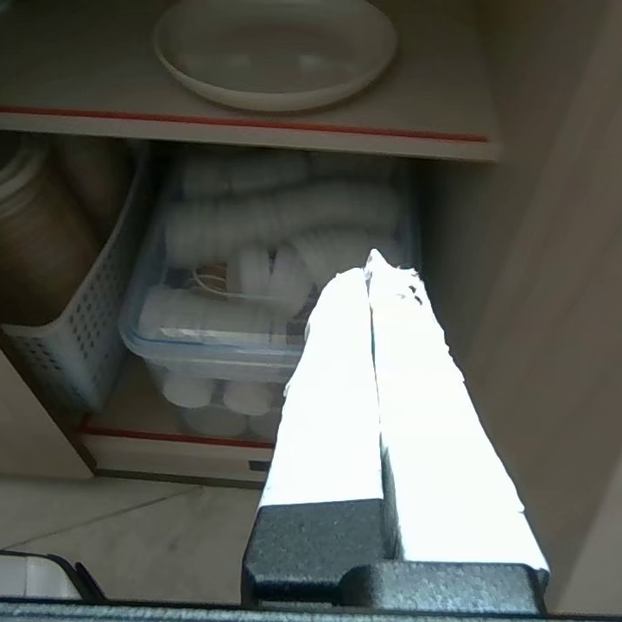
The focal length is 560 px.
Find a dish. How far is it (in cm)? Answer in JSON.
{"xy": [275, 53], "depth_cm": 49.2}
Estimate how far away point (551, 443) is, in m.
0.310
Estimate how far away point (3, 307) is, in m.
0.597
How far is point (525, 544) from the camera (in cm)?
6.8
